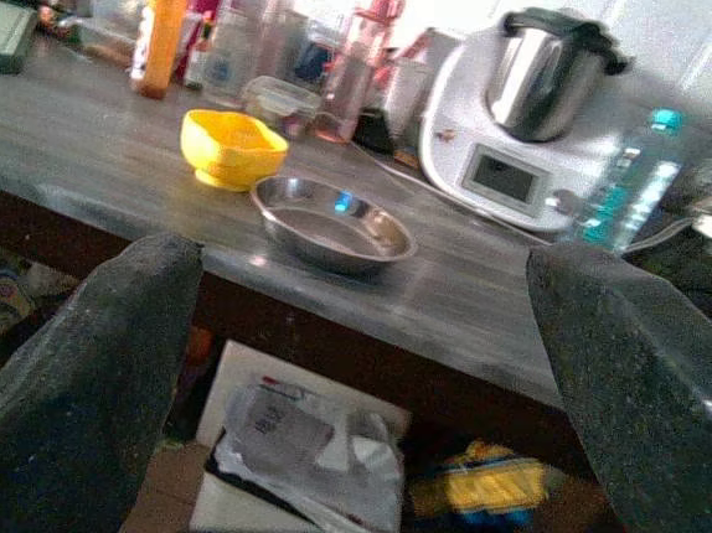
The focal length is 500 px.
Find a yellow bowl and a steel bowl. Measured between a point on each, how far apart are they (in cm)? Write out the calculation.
Yellow bowl: pixel (233, 151), depth: about 44.7 cm
Steel bowl: pixel (333, 228), depth: about 48.0 cm
Difference across the image: about 11.3 cm
Depth difference = 48.0 - 44.7 = 3.3 cm
Straight-line distance = sqrt(difference across the image^2 + depth difference^2) = sqrt(11.3^2 + 3.3^2) = 11.8 cm
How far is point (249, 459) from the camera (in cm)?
78.1
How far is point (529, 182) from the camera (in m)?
0.755
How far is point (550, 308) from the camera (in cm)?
9.2
